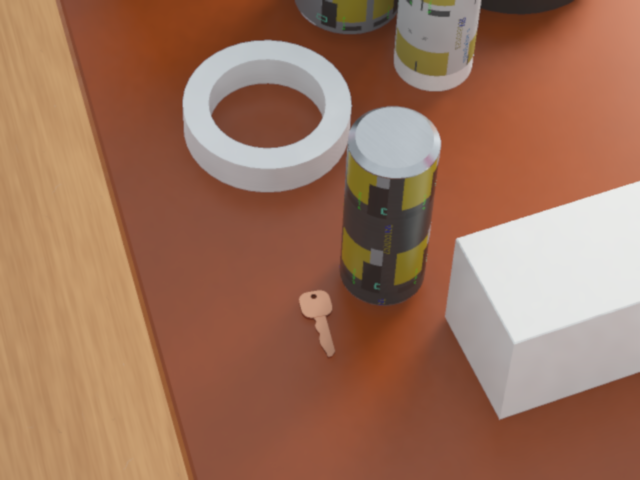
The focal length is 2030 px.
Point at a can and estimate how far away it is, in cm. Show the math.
Location: (388, 204)
Edges: (344, 203), (432, 209)
Size in the image = sqrt((432 - 344)^2 + (209 - 203)^2) = 88 px
Physical size: about 5.1 cm
Depth = focal length * physical size / size in the image = 2030 * 5.1 / 88 = 117.6 cm
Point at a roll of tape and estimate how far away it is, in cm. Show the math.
Location: (266, 161)
Edges: (184, 116), (350, 116)
Size in the image = 350 - 184 = 166 px
Physical size: about 10.7 cm
Depth = focal length * physical size / size in the image = 2030 * 10.7 / 166 = 130.8 cm
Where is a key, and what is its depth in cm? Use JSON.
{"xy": [319, 314], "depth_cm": 124.0}
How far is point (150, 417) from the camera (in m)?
2.27
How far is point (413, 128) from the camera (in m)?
1.16
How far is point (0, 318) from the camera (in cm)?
234.3
